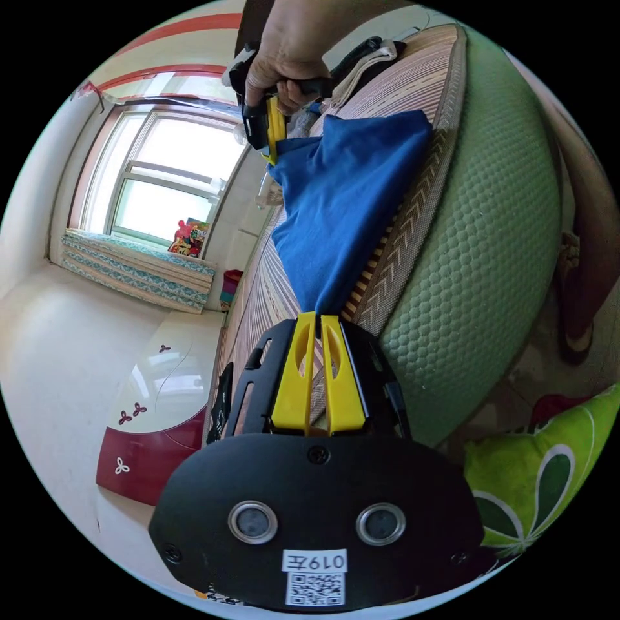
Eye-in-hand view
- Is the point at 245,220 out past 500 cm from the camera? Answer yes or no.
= No.
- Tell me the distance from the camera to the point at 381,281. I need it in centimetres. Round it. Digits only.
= 22
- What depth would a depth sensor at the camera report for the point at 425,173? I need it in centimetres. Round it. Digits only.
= 16
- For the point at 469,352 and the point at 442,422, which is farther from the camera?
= point at 442,422
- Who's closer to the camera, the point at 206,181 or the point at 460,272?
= point at 460,272
